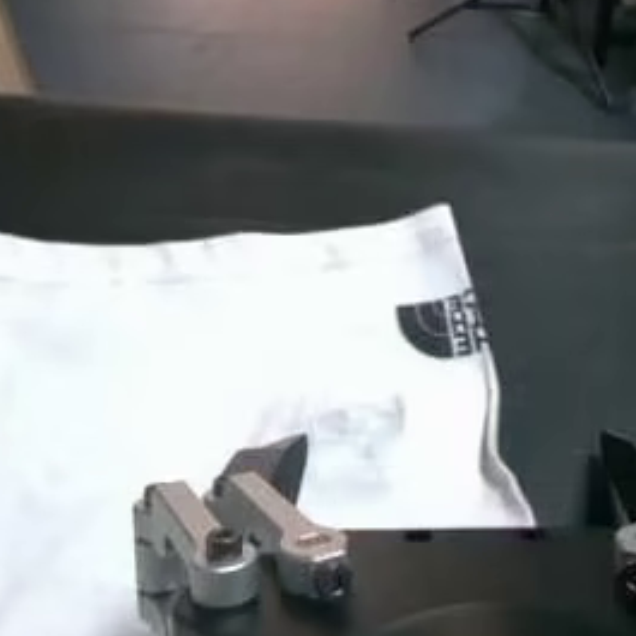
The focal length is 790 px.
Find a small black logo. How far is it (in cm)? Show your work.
Position in the image: (440, 322)
Opposite edges: (403, 337), (480, 319)
Span in the image = sqrt((480 - 403)**2 + (337 - 319)**2) = 79 px
Physical span ~ 2.6 cm
Distance from the camera = focal length * physical span / span in the image = 790 * 2.6 / 79 = 26.0 cm
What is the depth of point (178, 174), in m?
0.316
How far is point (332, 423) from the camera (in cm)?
22.6
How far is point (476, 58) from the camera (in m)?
2.129
